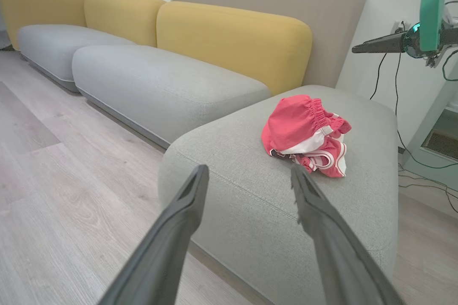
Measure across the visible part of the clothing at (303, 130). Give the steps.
Actual size: about 17.7 cm
Edges: (269, 116), (346, 149)
Size in the image = sqrt((346 - 269)^2 + (149 - 116)^2) = 84 px
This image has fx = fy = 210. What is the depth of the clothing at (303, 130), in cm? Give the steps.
Distance from the camera = focal length * actual size / size in the image = 210 * 17.7 / 84 = 44.2 cm
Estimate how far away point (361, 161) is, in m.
0.531
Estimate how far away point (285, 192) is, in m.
0.408
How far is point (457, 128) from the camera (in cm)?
112.5
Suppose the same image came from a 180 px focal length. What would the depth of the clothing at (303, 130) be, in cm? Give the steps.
Distance from the camera = focal length * actual size / size in the image = 180 * 17.7 / 84 = 37.9 cm
